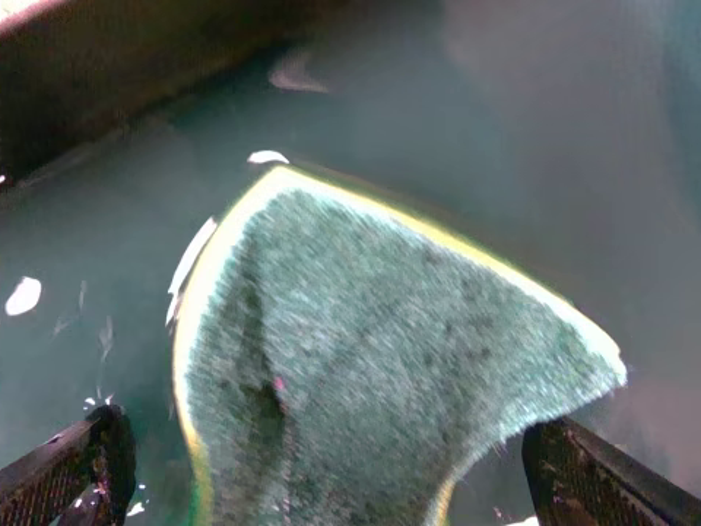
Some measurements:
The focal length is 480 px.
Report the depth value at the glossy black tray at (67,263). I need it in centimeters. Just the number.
9.0
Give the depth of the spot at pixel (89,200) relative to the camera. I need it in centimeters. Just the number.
8.8
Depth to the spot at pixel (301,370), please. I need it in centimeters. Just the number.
9.1
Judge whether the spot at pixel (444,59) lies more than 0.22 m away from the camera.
No.
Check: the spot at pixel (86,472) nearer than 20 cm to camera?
Yes.
